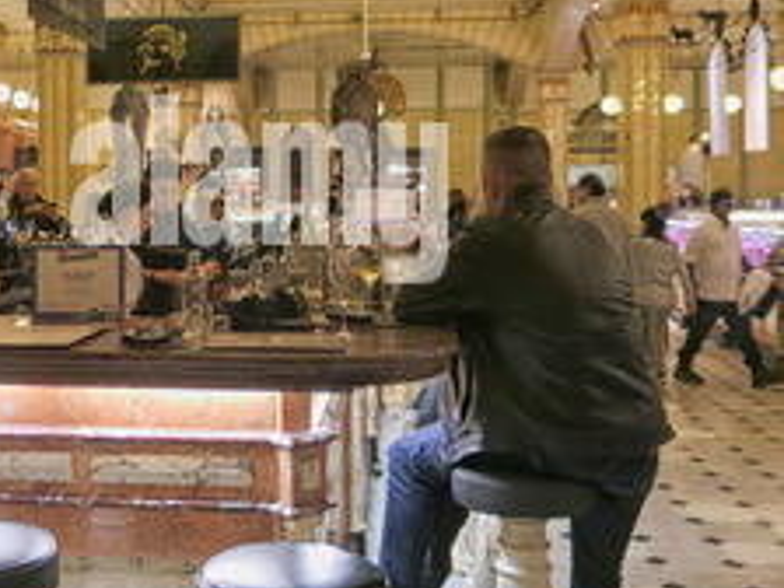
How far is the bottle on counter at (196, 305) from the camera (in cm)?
283.6
